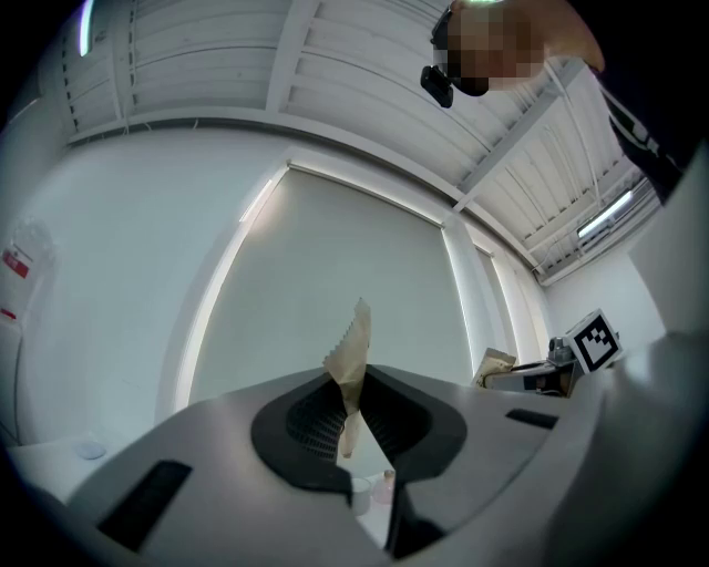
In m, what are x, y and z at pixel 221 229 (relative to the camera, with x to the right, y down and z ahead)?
(-0.543, -0.221, 0.549)

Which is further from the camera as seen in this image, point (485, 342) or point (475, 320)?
point (475, 320)

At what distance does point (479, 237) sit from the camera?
1800 mm

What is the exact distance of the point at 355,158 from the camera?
1.261 metres

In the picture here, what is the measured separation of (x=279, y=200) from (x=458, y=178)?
1833mm

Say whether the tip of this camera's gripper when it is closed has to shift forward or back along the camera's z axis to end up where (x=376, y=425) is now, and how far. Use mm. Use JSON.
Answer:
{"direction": "back", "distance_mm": 23}

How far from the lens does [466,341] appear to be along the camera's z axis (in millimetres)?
1079

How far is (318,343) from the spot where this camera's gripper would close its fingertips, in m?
0.622

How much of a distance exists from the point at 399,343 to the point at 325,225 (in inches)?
32.22

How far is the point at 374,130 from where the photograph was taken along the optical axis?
3.816 ft

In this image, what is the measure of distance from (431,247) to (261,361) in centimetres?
148.3

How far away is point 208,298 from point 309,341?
0.447 meters

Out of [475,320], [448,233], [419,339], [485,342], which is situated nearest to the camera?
[419,339]

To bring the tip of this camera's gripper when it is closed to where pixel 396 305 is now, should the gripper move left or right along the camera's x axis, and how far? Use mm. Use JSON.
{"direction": "right", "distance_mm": 223}

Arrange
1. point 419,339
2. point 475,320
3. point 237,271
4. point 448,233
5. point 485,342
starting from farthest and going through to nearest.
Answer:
1. point 448,233
2. point 475,320
3. point 485,342
4. point 419,339
5. point 237,271

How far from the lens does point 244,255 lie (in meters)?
0.707

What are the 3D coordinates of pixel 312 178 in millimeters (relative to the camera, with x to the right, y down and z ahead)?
(-344, -845, 1185)

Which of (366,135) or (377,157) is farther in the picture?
(377,157)

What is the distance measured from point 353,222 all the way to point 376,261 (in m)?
0.340

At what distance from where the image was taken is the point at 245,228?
744 millimetres

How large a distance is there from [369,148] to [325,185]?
1.630 feet

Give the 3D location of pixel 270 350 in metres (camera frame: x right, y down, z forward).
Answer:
(-0.331, 0.257, 0.586)

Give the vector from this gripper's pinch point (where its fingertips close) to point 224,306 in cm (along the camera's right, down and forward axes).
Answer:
(-54.4, 3.5, 46.7)

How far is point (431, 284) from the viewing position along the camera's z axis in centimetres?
117.6

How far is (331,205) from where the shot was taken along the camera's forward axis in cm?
111.7

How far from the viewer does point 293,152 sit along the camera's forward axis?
106.5 centimetres
